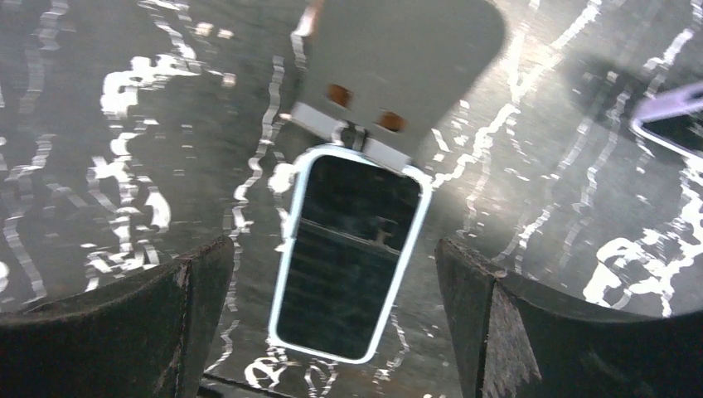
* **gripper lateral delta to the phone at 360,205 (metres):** right 0.013
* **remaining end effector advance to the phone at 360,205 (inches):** 2.2
